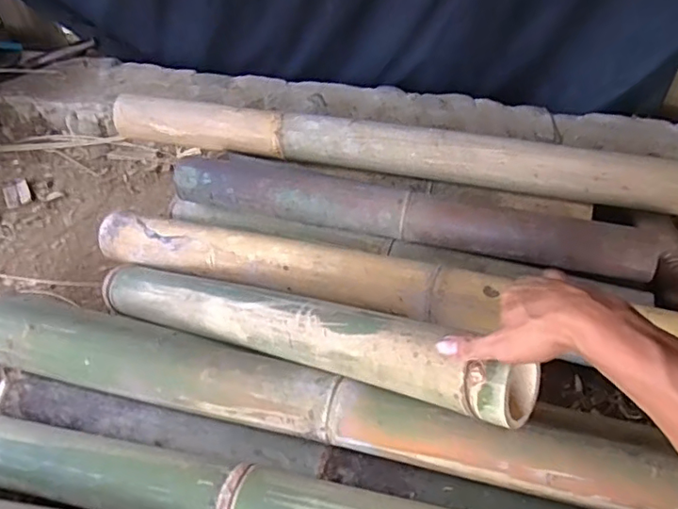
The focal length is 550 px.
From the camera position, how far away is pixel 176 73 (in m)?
1.275

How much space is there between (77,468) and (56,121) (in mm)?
833

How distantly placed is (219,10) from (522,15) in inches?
25.28

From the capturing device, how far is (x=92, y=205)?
1045mm

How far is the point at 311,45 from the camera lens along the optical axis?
1274 mm

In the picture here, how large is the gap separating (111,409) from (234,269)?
225 mm

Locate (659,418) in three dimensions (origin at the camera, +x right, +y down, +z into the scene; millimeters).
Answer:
(198, 101, 322)

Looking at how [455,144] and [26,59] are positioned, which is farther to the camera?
[26,59]

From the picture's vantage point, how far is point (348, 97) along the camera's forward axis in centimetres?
111.7

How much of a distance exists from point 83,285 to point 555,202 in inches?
29.68

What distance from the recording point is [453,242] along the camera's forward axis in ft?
2.389

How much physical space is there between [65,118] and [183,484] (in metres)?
0.894

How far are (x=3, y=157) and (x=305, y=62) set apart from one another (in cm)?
65.5

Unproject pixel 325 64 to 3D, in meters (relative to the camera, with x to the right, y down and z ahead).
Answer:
(-0.029, -0.445, 1.301)

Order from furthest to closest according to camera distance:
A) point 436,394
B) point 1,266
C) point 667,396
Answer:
1. point 1,266
2. point 436,394
3. point 667,396

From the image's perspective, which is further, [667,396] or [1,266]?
[1,266]

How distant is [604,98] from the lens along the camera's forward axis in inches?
41.40

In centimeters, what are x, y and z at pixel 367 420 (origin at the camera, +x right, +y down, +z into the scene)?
(3.0, 16.6, 55.1)

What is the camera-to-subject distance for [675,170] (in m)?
0.717

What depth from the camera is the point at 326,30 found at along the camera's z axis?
1.233 m

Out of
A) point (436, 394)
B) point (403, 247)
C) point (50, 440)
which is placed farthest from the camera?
point (403, 247)

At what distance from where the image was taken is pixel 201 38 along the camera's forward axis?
130.2cm

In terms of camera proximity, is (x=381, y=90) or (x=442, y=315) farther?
(x=381, y=90)
